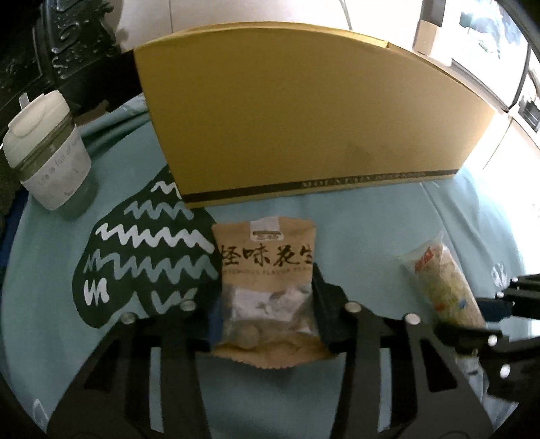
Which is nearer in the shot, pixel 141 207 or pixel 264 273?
pixel 264 273

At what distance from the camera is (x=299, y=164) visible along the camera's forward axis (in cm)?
15.8

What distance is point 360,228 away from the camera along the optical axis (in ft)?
0.495

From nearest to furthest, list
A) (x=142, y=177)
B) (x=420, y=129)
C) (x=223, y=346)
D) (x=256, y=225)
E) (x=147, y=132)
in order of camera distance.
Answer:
(x=223, y=346) → (x=256, y=225) → (x=420, y=129) → (x=142, y=177) → (x=147, y=132)

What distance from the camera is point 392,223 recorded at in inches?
6.01

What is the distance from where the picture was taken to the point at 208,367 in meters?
0.095

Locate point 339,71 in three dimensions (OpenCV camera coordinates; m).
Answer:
(0.042, -0.087, 0.095)

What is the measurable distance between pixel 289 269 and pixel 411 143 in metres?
0.160

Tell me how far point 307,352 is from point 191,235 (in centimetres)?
11.1

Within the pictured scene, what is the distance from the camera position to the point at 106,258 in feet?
0.423

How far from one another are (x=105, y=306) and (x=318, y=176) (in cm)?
20.0

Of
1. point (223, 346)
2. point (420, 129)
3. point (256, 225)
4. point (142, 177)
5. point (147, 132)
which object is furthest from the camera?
point (147, 132)

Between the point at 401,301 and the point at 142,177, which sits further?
the point at 142,177

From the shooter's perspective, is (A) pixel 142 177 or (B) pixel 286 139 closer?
(B) pixel 286 139

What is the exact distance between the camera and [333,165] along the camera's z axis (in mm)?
162

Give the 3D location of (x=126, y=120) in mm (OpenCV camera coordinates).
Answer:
(-187, -131, 207)

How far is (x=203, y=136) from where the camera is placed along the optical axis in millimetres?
121

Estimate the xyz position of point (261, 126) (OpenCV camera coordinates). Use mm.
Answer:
(-4, -60, 125)

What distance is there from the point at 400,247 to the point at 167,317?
0.162 metres

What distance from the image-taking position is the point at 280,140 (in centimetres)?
13.7

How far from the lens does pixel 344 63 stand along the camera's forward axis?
90 millimetres

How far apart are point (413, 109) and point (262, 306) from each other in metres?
0.174

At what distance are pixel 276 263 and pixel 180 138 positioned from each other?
0.317 feet
